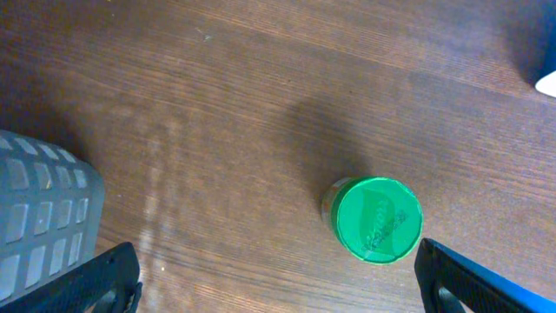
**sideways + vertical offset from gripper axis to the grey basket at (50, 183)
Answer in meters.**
0.171 metres to the left, then 0.039 metres down.

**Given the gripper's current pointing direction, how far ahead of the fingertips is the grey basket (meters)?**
0.109 metres.

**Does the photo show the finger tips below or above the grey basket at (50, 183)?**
Below.

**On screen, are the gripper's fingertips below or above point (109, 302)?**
Above.

